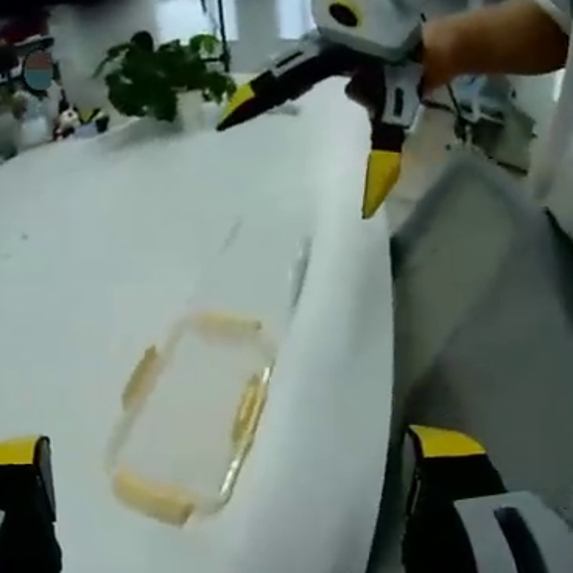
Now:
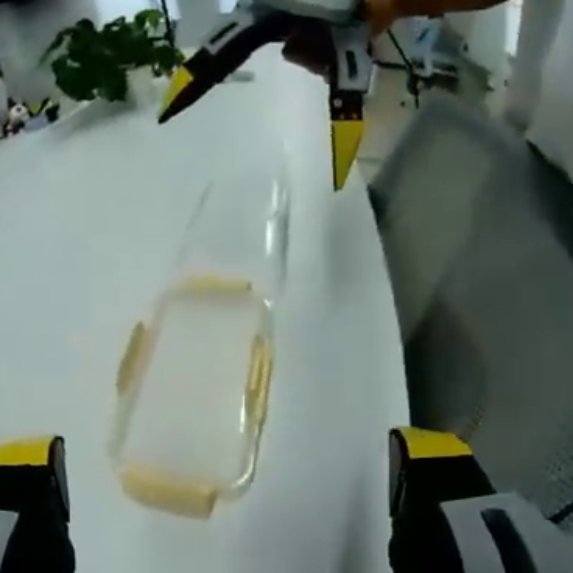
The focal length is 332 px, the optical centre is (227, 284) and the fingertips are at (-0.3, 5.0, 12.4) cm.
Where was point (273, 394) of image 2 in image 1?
[263, 426]
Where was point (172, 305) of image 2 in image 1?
[186, 334]
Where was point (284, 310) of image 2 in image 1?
[287, 352]
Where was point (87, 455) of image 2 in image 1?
[86, 455]
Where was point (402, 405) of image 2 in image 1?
[381, 457]
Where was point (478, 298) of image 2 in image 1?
[475, 365]
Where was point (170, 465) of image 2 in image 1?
[156, 476]
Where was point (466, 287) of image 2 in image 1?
[469, 352]
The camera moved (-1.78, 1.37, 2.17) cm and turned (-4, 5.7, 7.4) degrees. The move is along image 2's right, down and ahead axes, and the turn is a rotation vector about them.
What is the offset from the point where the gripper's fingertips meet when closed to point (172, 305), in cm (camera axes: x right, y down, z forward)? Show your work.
Same point in image 1: (186, 334)
Lens distortion: small
With the camera's turn undone = (186, 334) rotated by (4, -5.7, -7.4) degrees = (158, 318)
Disparity in x = 158 − 172 = -14 px
Pixels from centre = 158 − 227 = -69 px
Depth = (focal length × move right − pixels from centre × move ahead) ÷ disparity = (332 × (-1.78) − (-69) × 2.17) ÷ (-14) = (-590.96 − (-149.73)) ÷ (-14) = -441.23 ÷ (-14) = 31.5 cm
Right of the camera ≈ -5.4 cm
Down from the camera ≈ 2.0 cm
Offset = (right, down, depth) − fingertips = (-5.4, 2.0, 31.5) − (-0.3, 5.0, 12.4) = (-5.1, -3.0, 19.1) cm
Between the fingers? no
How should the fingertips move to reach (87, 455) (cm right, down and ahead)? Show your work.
Same point in image 1: (86, 455)
Lens distortion: too large to triangulate
Depth ≈ 21.6 cm
Right of the camera ≈ -10.9 cm
Down from the camera ≈ 13.3 cm
Offset = (right, down, depth) − fingertips = (-10.9, 13.3, 21.6) − (-0.3, 5.0, 12.4) = (-10.6, 8.3, 9.2) cm
Between the fingers? no
